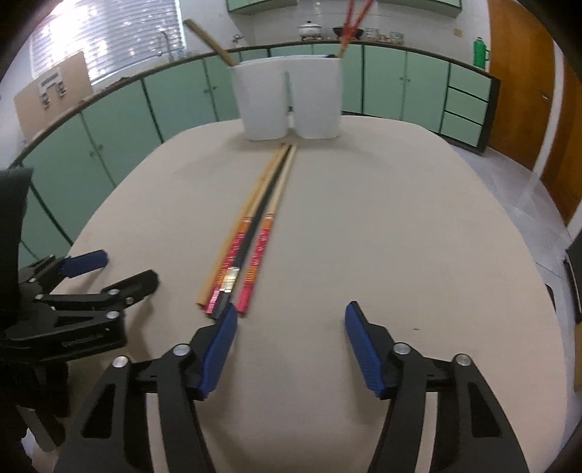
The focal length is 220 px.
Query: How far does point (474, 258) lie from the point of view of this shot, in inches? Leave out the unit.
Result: 5.3
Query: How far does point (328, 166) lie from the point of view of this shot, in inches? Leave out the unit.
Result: 9.1
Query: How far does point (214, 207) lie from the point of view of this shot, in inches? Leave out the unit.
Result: 7.9
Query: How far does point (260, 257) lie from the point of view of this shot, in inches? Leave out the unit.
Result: 6.0
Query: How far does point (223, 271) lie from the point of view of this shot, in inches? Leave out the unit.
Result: 5.8
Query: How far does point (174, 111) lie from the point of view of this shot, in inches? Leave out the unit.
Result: 44.1
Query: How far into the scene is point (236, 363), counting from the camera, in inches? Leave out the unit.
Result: 4.3
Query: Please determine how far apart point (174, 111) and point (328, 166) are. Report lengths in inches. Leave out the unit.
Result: 57.0
